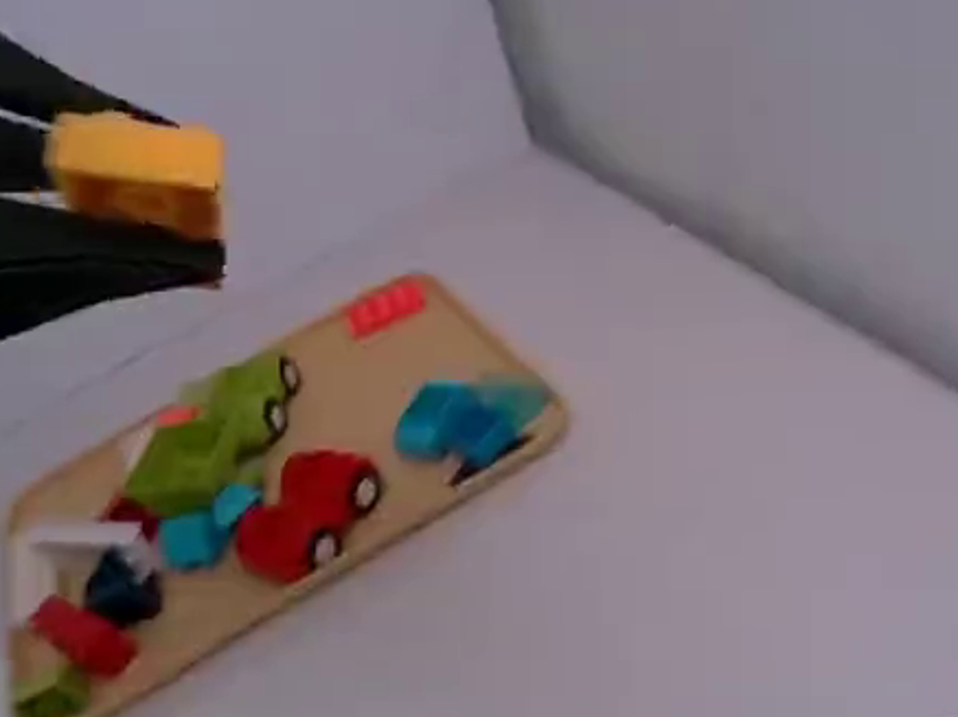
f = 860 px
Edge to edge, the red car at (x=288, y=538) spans 5.0 cm.
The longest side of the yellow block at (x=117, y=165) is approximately 3.5 cm.
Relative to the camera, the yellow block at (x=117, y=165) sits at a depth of 17.5 cm.
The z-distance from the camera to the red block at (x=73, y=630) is 49.6 cm.
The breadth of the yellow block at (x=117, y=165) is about 2.2 cm.
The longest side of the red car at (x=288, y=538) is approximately 9.1 cm.
